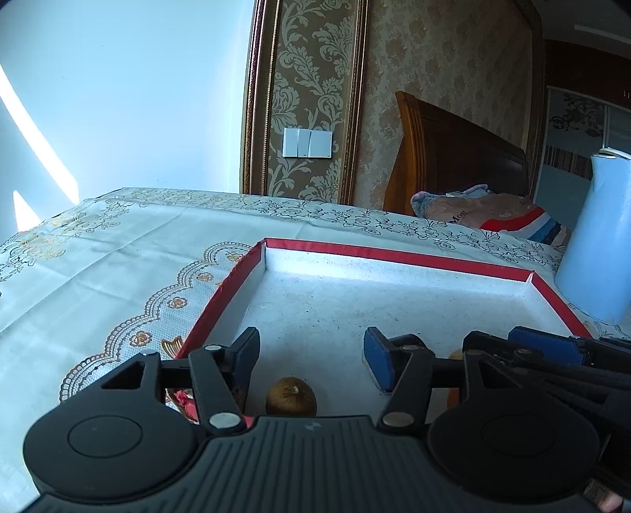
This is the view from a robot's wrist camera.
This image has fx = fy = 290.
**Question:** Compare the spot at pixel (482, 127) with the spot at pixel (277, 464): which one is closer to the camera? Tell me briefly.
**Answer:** The spot at pixel (277, 464) is closer to the camera.

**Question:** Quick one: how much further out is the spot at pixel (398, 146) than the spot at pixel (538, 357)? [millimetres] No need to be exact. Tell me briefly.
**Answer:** 1044 mm farther.

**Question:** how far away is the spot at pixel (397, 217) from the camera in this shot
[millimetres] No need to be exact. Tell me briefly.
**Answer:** Depth: 523 mm.

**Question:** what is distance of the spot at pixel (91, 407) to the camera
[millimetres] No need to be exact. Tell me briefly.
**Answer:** Approximately 52 mm.

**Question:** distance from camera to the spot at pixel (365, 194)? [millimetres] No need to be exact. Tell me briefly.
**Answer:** 1131 mm, roughly.

